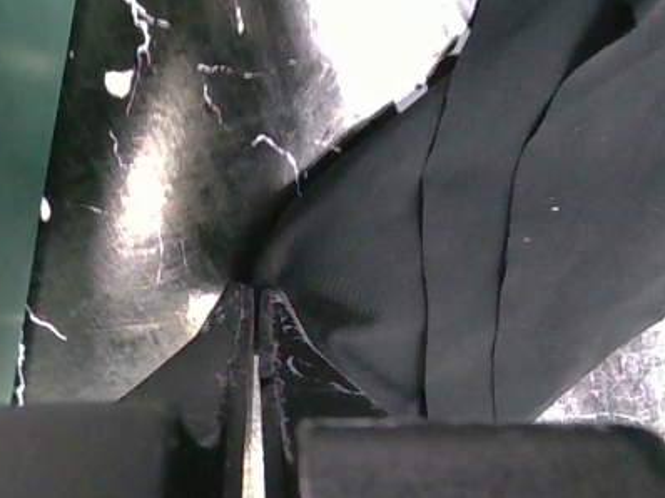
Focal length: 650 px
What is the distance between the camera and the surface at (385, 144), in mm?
Approximately 142 mm.
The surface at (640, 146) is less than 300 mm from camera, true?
Yes
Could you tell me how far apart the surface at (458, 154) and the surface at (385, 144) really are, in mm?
About 16 mm apart.
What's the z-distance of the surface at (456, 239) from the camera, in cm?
Somewhere near 15.3 cm.
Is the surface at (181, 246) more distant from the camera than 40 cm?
No
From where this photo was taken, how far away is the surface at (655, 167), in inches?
I'd estimate 5.8 in.
